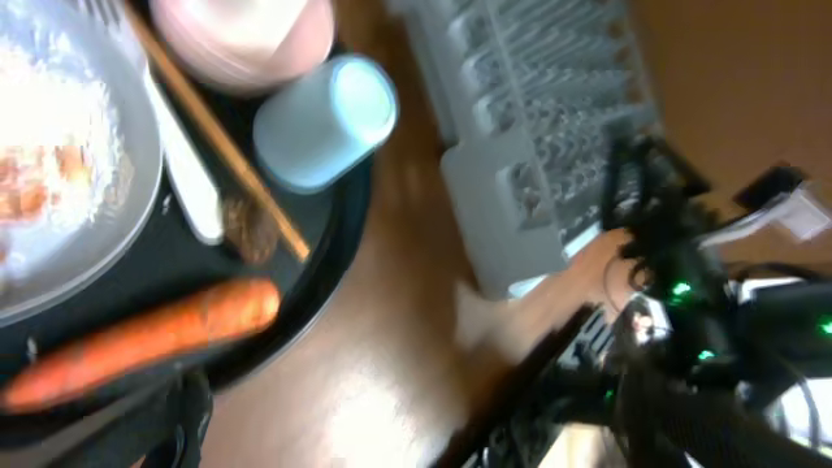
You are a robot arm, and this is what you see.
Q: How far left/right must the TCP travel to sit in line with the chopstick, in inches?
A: Left by 5.8 inches.
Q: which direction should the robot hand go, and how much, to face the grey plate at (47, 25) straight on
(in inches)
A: Left by 7.7 inches and up by 2.9 inches.
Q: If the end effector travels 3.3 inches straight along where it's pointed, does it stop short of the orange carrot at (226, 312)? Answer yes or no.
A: Yes.
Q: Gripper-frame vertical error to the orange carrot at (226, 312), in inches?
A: Down by 2.8 inches.
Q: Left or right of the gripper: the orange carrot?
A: Left.
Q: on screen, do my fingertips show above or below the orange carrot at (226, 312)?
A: Below.
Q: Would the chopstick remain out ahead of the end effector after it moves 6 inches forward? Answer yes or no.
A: Yes.
